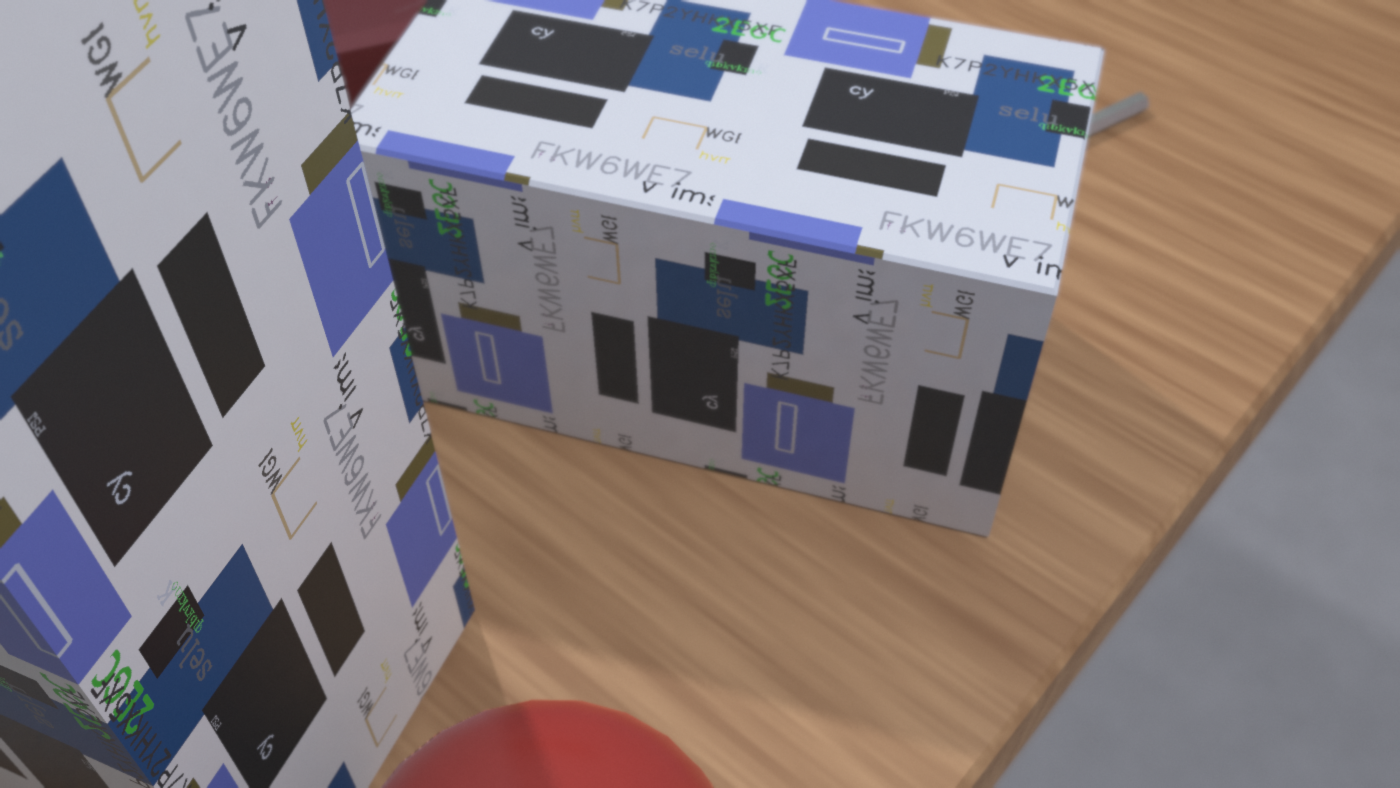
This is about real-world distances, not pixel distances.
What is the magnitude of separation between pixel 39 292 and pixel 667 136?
0.136 meters

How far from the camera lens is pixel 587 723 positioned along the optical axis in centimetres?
20.6

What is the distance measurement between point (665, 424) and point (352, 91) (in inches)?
5.50

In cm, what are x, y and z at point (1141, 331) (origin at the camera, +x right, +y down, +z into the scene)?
(10.1, -1.4, 32.2)

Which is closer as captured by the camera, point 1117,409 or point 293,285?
point 293,285

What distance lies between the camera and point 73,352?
0.474 feet

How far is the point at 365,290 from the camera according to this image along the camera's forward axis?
0.197 metres

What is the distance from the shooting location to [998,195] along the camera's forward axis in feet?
0.802

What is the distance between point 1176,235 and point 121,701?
26.3 centimetres

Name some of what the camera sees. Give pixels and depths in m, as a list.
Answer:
- box [735, 232]: 0.241 m

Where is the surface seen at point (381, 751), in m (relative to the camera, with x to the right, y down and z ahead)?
(-0.057, 0.064, 0.254)

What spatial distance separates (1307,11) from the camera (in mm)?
398

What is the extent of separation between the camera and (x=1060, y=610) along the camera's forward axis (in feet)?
0.906

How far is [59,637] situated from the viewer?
157mm

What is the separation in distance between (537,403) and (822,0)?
0.101m

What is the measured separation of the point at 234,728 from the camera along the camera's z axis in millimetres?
200

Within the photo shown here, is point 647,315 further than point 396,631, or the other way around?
point 647,315

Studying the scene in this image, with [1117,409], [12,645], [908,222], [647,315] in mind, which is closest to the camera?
[12,645]
